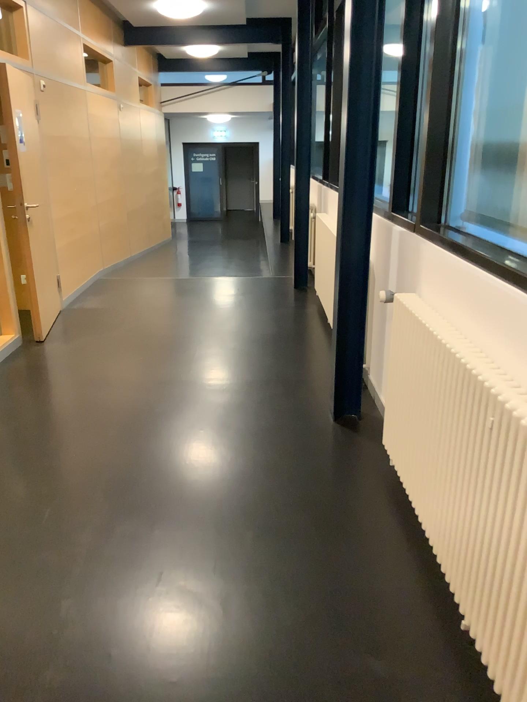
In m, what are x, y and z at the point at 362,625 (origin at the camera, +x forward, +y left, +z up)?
(1.84, -0.32, -0.89)

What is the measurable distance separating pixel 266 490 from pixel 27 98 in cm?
364

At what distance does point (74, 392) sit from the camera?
143 inches

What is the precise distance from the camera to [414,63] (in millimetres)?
2877

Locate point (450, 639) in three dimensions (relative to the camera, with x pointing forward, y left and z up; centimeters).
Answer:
(179, -58, -91)

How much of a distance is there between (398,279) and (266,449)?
109 cm

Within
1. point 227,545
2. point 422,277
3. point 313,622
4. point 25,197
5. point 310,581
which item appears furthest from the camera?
point 25,197

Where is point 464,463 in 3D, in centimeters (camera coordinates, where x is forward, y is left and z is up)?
(173, -60, -36)

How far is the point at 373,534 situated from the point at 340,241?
149 cm

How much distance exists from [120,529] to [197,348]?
85.3 inches

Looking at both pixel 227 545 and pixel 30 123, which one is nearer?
pixel 227 545

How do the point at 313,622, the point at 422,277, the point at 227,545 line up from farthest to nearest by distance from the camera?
the point at 422,277, the point at 227,545, the point at 313,622

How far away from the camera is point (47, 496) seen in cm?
254

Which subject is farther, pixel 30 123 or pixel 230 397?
pixel 30 123

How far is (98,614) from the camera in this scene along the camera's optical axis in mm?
1895

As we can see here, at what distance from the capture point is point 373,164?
3.10 meters

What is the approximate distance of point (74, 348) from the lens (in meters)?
4.43

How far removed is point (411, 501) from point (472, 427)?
76cm

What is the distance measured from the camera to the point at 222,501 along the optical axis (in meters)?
2.50

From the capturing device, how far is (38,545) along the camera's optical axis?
222cm

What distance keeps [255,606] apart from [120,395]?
1.93m

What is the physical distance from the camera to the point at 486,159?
239 centimetres
